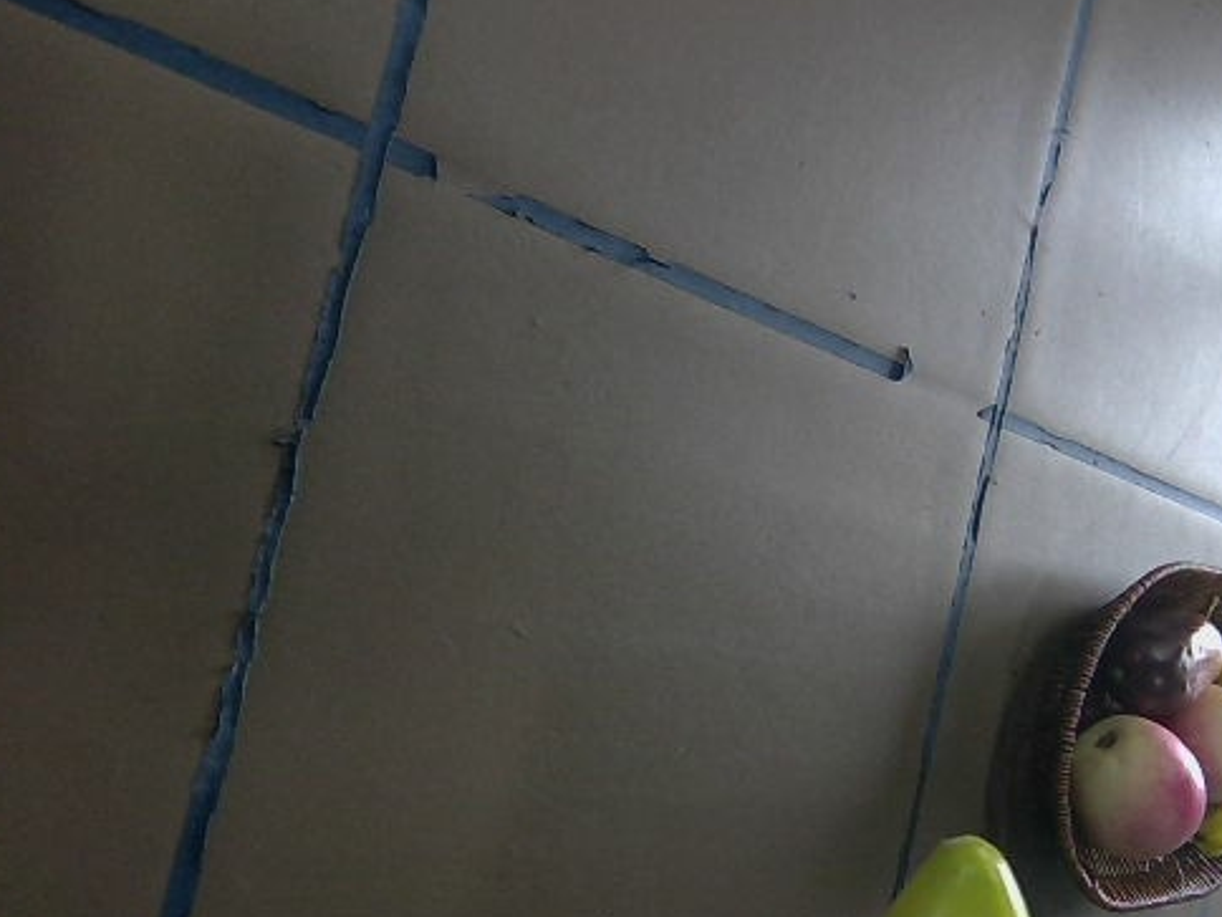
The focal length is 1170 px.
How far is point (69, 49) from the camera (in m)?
0.349
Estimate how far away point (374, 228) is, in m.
0.418
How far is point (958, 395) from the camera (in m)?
0.654
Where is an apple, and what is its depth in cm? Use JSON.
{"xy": [1134, 776], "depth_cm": 68.0}
